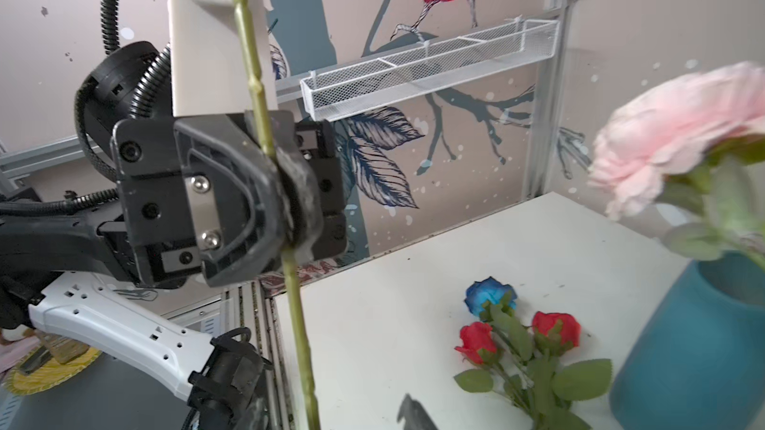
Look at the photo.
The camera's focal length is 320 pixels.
To put the blue vase at the image centre by turning the camera, should the camera turn right or left?
Right
Were this image turned on its side counterclockwise, would the blue vase be shown below or above the red rose seen at [477, 332]?
Above
Comparing closeness to the camera, which of these claims is a mistake: the blue vase is nearer or the red rose seen at [477, 332] is nearer?
The red rose is nearer
If you ran a tape measure from the lens to each object, which of the red rose seen at [477, 332] or the blue vase would give the smaller reading?
The blue vase
